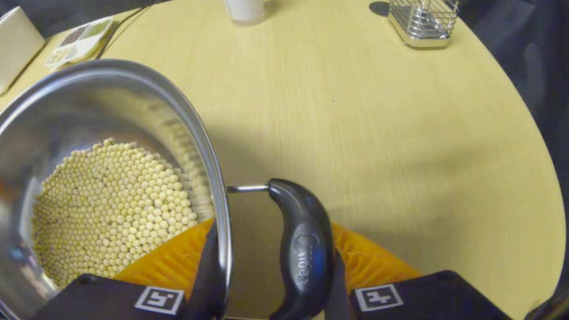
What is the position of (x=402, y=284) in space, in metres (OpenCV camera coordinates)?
(0.040, 0.050, 0.076)

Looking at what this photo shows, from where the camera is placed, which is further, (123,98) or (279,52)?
(279,52)

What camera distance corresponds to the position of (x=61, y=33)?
45.5 cm

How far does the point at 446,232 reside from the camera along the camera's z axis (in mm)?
207

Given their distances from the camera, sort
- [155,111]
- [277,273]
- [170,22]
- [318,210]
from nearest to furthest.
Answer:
[318,210] → [155,111] → [277,273] → [170,22]

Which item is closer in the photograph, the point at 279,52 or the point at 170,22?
the point at 279,52

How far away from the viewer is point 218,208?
114 millimetres

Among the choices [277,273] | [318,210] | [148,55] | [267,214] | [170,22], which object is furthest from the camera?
[170,22]

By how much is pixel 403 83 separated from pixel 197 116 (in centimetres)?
26.0

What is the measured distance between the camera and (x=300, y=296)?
98 millimetres

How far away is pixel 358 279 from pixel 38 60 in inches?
30.09

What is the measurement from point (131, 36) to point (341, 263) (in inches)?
20.73

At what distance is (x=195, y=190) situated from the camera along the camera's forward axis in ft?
0.58

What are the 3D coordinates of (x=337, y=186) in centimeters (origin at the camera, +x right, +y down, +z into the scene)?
(4.8, 2.9, 24.1)

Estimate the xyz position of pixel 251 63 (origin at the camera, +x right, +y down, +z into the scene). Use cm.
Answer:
(-4.2, -14.2, 32.6)

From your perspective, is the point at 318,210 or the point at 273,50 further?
the point at 273,50

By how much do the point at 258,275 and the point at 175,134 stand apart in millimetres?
146

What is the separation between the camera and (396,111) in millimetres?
272

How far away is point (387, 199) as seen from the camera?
9.05 inches

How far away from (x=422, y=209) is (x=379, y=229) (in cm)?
4.6

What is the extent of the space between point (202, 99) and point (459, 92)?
321 mm

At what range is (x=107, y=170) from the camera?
19.7cm

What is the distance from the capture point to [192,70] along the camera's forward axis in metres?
0.33
